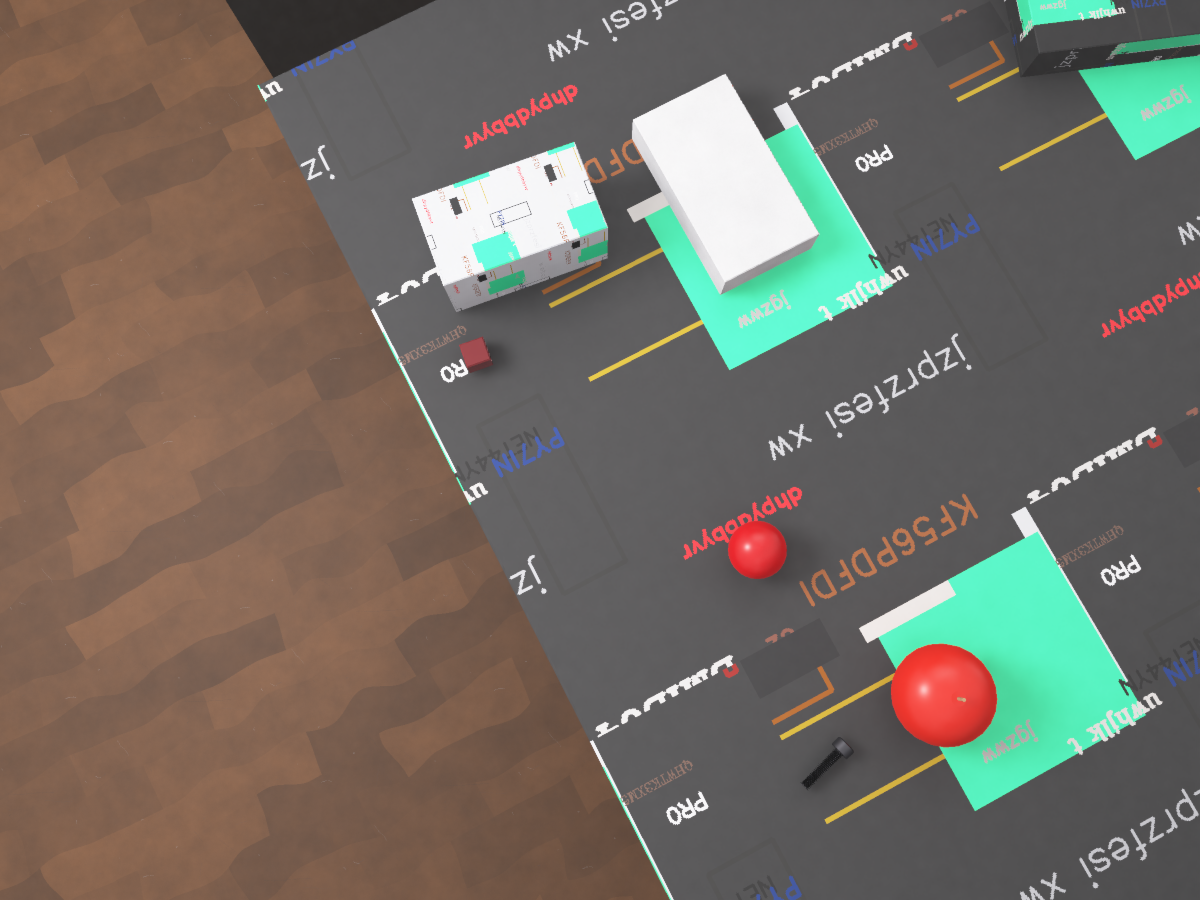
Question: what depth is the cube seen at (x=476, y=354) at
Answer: 79.2 cm

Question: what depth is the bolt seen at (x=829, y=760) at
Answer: 75.4 cm

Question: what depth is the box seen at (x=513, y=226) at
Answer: 75.6 cm

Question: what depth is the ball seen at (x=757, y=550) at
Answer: 74.5 cm

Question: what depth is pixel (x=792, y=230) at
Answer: 79.2 cm

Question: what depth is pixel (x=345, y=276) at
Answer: 147.5 cm

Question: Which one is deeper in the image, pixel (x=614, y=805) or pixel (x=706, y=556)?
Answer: pixel (x=614, y=805)

